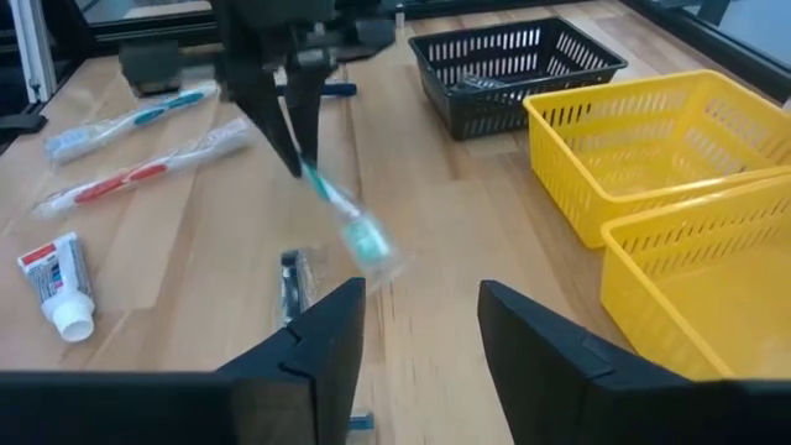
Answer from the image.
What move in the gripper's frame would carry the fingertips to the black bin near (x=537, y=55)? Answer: Go 13.7 centimetres right, 7.4 centimetres up and 34.6 centimetres forward.
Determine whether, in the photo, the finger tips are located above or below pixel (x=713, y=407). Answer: In the photo, the finger tips are above pixel (x=713, y=407).
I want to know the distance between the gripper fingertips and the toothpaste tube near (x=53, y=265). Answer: About 27.5 centimetres from the toothpaste tube near (x=53, y=265).
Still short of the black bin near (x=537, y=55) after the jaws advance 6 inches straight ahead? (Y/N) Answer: Y
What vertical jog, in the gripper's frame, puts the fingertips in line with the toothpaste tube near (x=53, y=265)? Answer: The gripper should go 6.0 centimetres down.
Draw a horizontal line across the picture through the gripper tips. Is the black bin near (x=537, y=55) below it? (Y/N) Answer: N.
